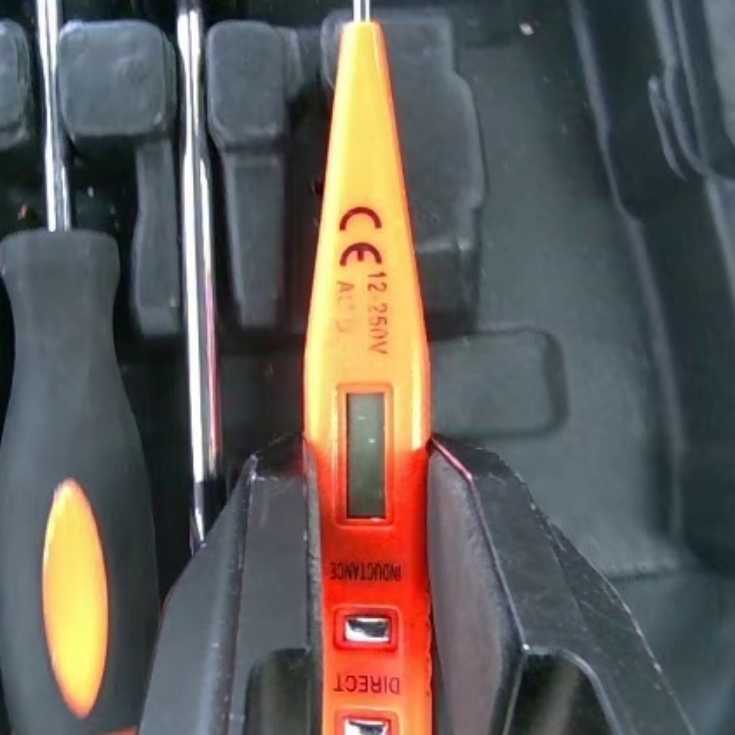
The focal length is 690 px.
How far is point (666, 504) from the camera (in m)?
0.12
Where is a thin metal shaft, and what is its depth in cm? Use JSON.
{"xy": [54, 140], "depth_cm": 10.8}
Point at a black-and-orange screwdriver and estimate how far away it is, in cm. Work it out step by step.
Pixel: (368, 387)
Opposite edges: (305, 391), (429, 390)
Apparent size = √((429 − 305)² + (391 − 390)²) = 124 px
Actual size ≈ 1.7 cm
Depth = focal length × actual size / apparent size = 690 × 1.7 / 124 = 9.5 cm
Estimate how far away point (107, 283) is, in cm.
10.4
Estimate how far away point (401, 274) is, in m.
0.09
